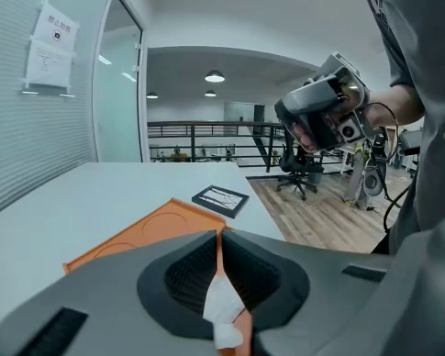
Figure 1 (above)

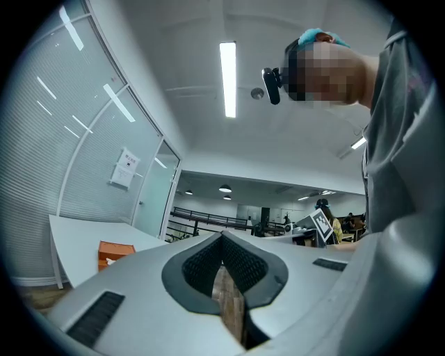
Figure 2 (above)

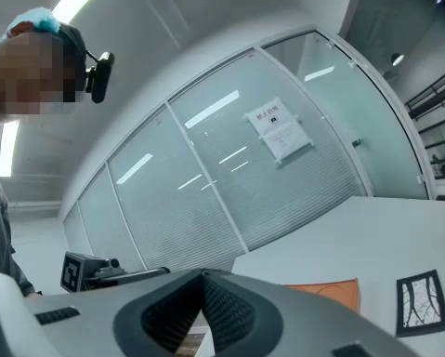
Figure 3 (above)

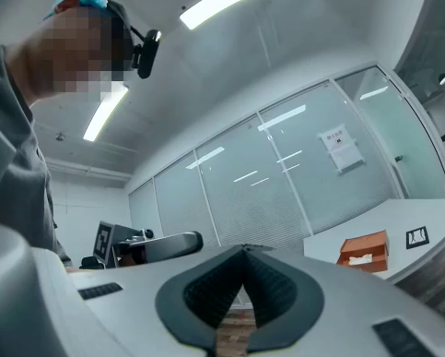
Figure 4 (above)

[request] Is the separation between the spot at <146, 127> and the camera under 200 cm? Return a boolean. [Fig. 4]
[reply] False
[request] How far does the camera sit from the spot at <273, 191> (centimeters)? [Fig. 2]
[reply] The camera sees the spot at <273, 191> at a depth of 487 cm.
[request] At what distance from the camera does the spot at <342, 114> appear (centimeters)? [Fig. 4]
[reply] Along the camera's viewing axis, the spot at <342, 114> is 117 cm out.
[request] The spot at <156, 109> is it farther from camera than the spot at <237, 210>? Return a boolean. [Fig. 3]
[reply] True
